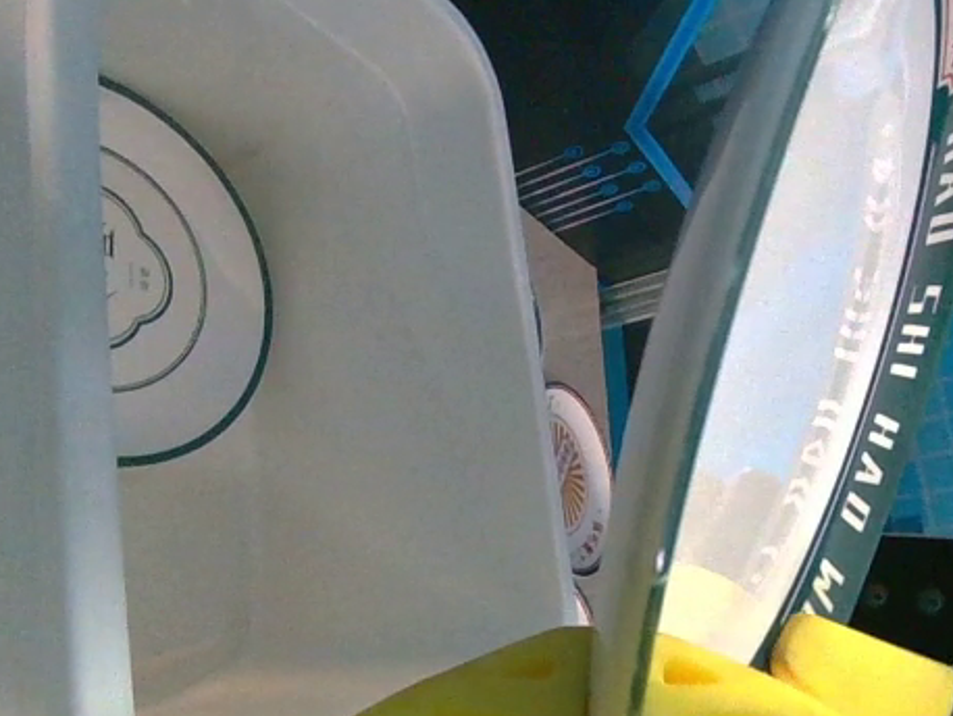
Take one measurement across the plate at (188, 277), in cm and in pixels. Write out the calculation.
Real size ≈ 16.0 cm
Edge pixels: (177, 127), (198, 445)
Size in the image = √((198 - 177)² + (445 - 127)²) = 319 px
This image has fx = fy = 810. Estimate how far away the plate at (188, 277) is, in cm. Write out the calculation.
Distance = focal length × real size / size in the image = 810 × 16.0 / 319 = 40.6 cm
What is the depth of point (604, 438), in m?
0.859
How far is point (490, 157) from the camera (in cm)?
40.1
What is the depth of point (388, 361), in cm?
41.6
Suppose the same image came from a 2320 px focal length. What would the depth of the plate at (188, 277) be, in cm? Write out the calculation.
Distance = focal length × real size / size in the image = 2320 × 16.0 / 319 = 116.4 cm
